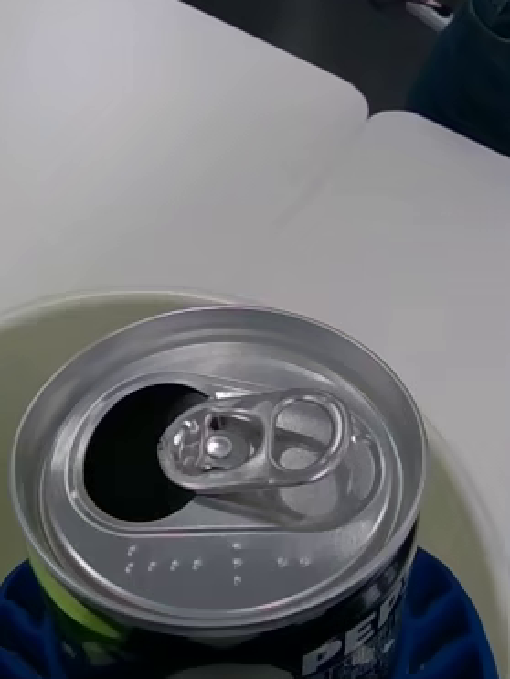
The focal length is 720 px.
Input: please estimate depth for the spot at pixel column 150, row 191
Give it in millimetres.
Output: Roughly 557 millimetres.
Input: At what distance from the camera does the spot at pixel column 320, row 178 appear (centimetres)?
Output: Roughly 58.3 centimetres.
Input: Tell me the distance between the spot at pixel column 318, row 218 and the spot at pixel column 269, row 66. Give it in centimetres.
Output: Roughly 18.0 centimetres.
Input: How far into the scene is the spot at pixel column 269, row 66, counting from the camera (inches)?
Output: Roughly 25.5 inches.
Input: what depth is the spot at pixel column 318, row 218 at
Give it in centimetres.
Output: Roughly 56.1 centimetres.
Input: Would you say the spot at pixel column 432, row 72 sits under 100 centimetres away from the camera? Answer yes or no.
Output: Yes.
